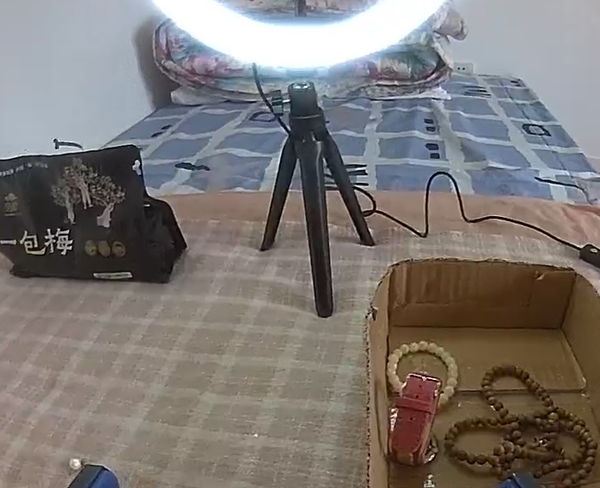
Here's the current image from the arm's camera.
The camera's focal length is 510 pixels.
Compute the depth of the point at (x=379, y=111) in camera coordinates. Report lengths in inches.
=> 43.3 inches
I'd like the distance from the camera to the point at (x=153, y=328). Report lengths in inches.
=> 17.7 inches
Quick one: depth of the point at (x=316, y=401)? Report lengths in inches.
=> 14.2 inches
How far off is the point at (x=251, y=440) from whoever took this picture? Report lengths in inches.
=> 13.0 inches
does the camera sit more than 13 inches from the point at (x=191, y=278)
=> yes
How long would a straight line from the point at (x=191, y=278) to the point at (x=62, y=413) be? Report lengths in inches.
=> 8.0 inches
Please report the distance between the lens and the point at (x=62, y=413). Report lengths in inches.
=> 14.3 inches
